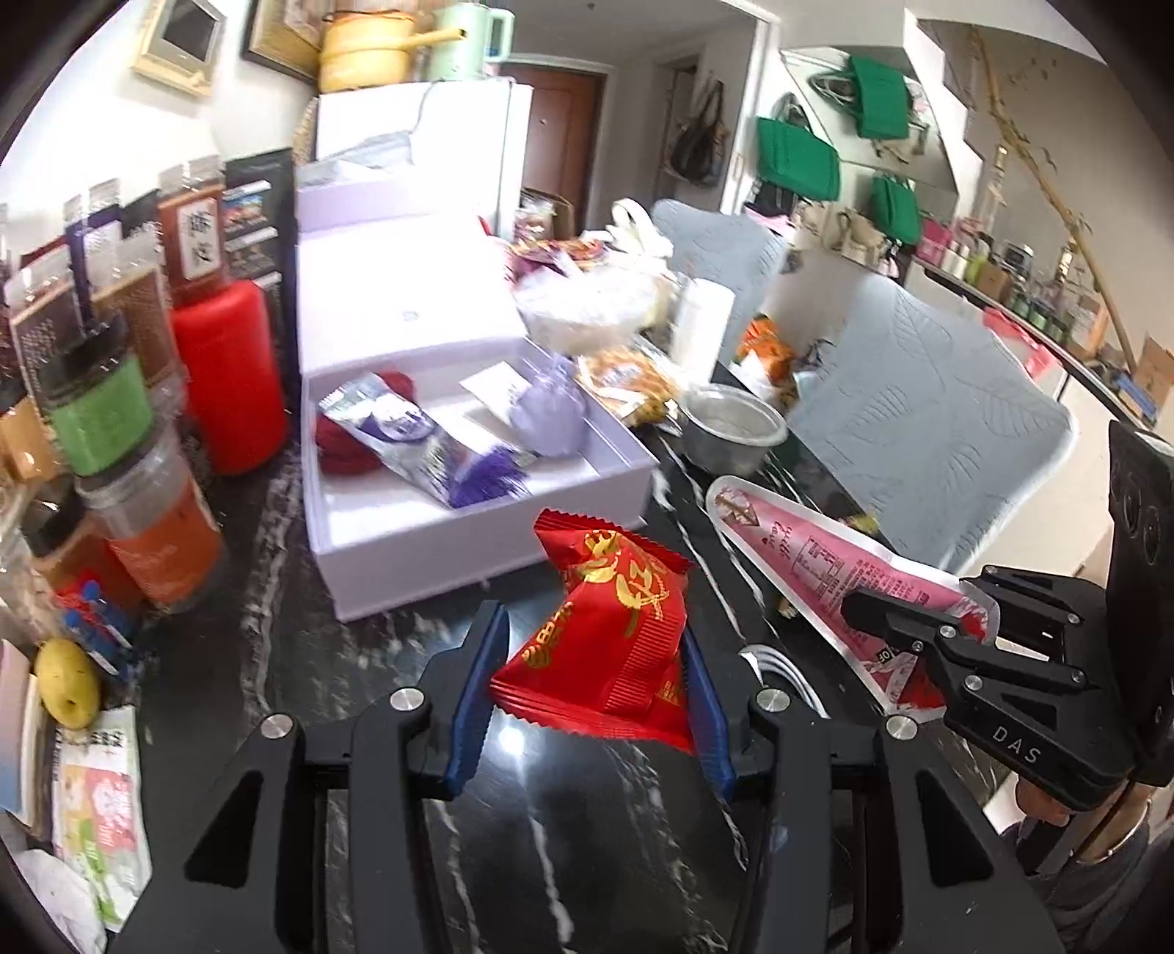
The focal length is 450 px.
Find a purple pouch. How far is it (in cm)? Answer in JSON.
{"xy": [548, 419], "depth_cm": 33.6}
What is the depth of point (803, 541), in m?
0.177
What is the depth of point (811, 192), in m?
1.456
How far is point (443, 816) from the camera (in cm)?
16.6
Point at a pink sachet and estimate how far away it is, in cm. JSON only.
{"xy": [808, 555], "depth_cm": 17.6}
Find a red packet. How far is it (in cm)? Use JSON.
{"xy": [601, 667], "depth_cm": 9.5}
